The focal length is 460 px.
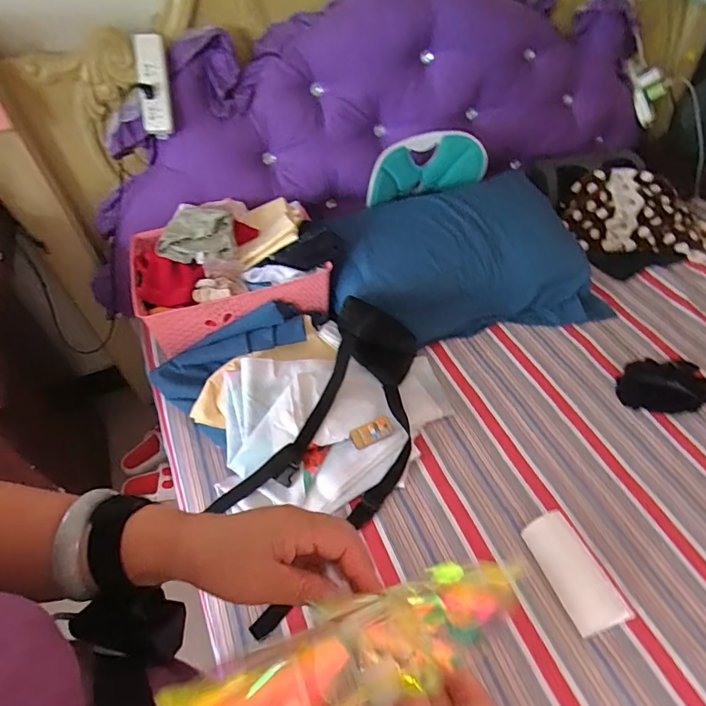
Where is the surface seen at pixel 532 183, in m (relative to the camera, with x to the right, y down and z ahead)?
(0.483, -0.454, 1.240)

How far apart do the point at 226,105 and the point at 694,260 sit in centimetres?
128.0

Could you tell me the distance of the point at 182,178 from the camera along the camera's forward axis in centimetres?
115.7

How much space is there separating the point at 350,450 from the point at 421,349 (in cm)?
30.5

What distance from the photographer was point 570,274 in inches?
43.40

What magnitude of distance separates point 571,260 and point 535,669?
0.86m

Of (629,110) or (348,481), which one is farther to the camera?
(629,110)

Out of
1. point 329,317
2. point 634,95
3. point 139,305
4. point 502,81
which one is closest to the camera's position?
point 139,305

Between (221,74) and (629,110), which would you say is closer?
(221,74)

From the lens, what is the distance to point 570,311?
1128 mm

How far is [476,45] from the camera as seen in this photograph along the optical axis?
1.14 metres

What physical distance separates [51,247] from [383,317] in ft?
2.63

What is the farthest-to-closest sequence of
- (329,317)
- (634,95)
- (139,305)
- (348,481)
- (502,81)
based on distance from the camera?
(634,95) → (502,81) → (329,317) → (139,305) → (348,481)

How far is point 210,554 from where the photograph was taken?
29.2 cm

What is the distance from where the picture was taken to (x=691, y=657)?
2.346ft

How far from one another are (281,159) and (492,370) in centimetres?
72.9

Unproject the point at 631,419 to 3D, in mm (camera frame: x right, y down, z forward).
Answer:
(586, 140, 951)

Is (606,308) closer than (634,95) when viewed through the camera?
Yes

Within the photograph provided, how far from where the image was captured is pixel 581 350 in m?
1.05

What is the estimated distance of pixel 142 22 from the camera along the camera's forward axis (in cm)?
96.7

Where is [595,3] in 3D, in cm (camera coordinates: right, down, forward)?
(61.0, -87.3, 116.9)

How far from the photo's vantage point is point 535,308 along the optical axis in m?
1.13

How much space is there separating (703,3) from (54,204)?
1775mm
